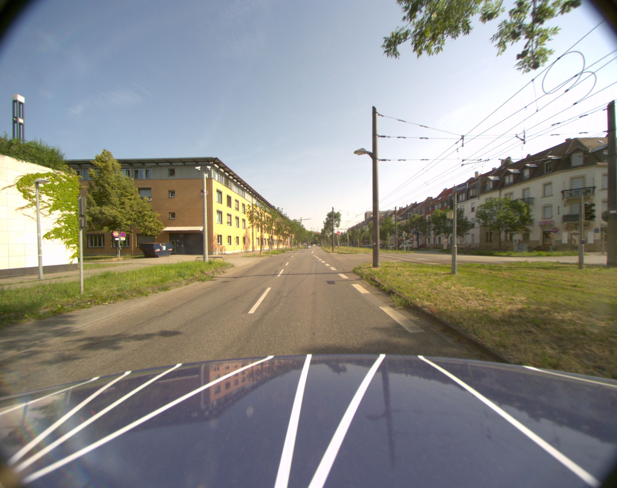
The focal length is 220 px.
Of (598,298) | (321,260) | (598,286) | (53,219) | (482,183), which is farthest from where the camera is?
(482,183)

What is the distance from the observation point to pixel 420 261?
18152 millimetres

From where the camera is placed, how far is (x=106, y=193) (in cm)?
2383

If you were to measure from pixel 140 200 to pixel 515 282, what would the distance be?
135 ft

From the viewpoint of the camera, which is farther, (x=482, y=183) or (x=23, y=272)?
(x=482, y=183)

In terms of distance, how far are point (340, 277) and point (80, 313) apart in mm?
9469

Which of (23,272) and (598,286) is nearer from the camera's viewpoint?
(598,286)

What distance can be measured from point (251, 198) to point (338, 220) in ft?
66.9

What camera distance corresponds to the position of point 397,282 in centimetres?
819

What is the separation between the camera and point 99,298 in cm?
623

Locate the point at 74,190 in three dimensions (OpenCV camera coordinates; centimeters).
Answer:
(-1432, -342, 1317)

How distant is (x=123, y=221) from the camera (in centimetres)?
2396

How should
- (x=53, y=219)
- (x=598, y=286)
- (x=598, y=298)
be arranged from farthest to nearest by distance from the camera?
(x=53, y=219)
(x=598, y=286)
(x=598, y=298)

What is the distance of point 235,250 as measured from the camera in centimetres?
3945

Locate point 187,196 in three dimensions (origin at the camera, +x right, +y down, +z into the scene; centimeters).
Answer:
(-1767, -722, 3124)

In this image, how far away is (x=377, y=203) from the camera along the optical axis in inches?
437

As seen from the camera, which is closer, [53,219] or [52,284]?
[52,284]

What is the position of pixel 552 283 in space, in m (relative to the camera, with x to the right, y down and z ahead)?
(8.77, 1.34, 7.83)

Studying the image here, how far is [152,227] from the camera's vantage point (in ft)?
87.7

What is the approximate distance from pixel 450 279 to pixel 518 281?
7.81 feet

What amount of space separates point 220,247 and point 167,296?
26.8 meters

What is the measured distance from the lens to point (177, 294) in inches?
323

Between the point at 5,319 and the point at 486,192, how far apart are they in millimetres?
60484
